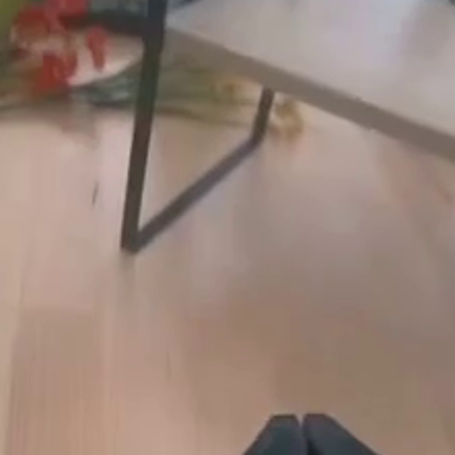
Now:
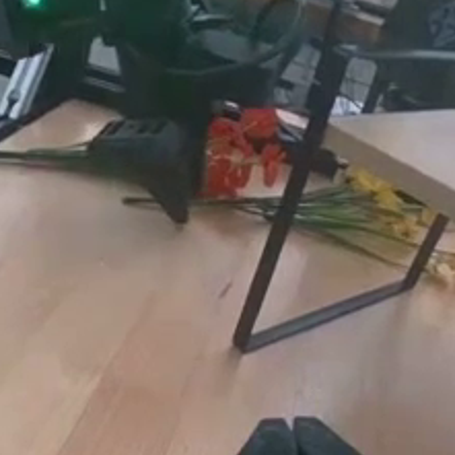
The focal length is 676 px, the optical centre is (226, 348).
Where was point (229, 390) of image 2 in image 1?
[134, 296]
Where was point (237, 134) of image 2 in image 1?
[50, 19]
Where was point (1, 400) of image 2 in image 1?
out of view
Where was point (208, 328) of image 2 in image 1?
[95, 237]
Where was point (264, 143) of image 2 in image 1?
[81, 23]
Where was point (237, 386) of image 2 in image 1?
[140, 289]
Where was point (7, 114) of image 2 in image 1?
out of view
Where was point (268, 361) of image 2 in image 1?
[158, 258]
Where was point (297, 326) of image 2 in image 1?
[171, 213]
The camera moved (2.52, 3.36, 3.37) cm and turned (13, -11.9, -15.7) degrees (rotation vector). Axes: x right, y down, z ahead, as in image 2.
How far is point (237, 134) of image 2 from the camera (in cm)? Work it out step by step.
Match in image 1: (50, 19)
Lens distortion: small
With the camera's turn undone = (50, 19) rotated by (-13, 11.9, 15.7) degrees = (267, 183)
Parallax in y = 183 − 134 = 49 px
Pixels from centre = 183 − 348 = -165 px
Depth = (focal length × move down − pixels from centre × move ahead) ÷ parallax = (676 × 3.36 − (-165) × 3.37) ÷ 49 = (2271.36 − (-556.05)) ÷ 49 = 2827.41 ÷ 49 = 57.7 cm
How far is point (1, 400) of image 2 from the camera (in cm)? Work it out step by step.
Match in image 1: out of view, so can't triangulate
Estimated depth ≈ 33.0 cm
